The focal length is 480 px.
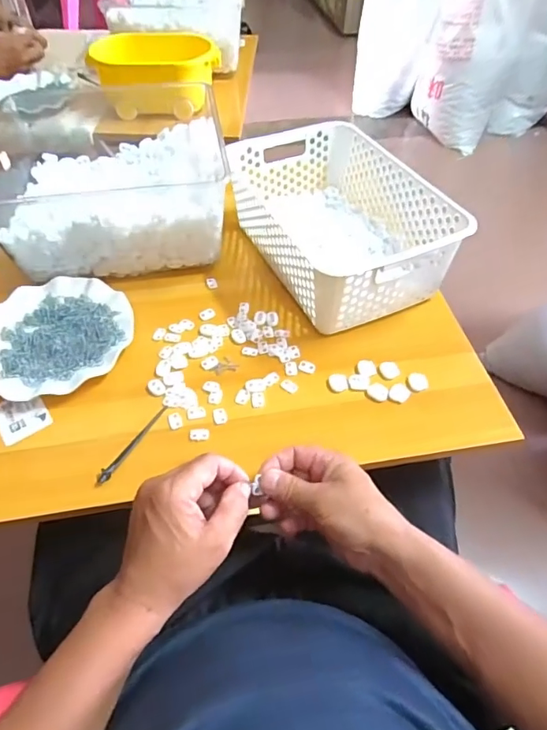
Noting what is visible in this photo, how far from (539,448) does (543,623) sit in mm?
714

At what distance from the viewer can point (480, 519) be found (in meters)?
1.059

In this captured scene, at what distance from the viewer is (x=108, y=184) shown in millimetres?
706

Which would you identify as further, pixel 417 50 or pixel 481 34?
pixel 417 50

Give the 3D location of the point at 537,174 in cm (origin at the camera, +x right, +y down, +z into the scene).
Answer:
(93.8, -67.5, 171.1)

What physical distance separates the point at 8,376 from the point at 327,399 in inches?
13.89

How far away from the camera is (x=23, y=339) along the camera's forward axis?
0.571 m

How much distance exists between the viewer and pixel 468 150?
1.890 meters

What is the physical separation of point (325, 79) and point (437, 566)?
2440mm

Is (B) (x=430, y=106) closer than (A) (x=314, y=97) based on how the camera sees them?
Yes

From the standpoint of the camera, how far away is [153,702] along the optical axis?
1.084ft

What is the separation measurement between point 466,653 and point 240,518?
18.8 centimetres

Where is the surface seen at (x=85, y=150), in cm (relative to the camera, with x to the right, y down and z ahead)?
(-37.1, -42.3, 95.1)

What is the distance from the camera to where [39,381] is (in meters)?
0.532

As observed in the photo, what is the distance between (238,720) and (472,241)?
2165 mm

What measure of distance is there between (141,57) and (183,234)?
1.764 ft

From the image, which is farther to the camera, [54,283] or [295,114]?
[295,114]

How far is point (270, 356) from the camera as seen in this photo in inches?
22.32

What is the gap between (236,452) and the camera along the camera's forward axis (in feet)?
1.592

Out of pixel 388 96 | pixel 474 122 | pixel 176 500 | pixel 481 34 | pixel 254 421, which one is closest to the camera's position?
pixel 176 500

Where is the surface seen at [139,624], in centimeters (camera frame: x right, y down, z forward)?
(-9.3, 18.0, 33.5)

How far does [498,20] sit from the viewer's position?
160.7 centimetres

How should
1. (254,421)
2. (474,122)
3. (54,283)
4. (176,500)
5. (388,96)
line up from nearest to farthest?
(176,500)
(254,421)
(54,283)
(474,122)
(388,96)
